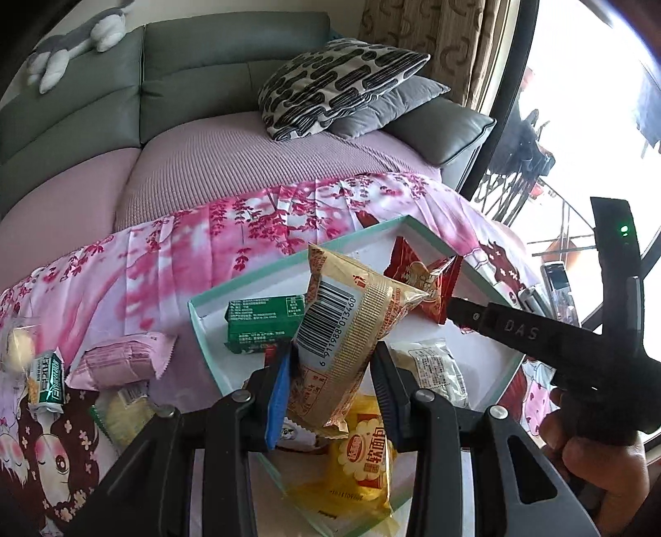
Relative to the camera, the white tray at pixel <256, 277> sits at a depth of 9.4 inches.
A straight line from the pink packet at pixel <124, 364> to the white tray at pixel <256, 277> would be 5.8 inches long.
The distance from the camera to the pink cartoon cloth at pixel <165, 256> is 10.3 inches.
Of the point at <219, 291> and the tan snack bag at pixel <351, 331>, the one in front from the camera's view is the tan snack bag at pixel <351, 331>.
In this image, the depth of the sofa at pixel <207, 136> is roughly 19.5 inches.
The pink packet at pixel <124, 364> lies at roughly 5.6 inches from the camera.
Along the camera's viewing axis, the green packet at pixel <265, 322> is 8.0 inches out.
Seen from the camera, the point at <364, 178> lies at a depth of 17.5 inches.
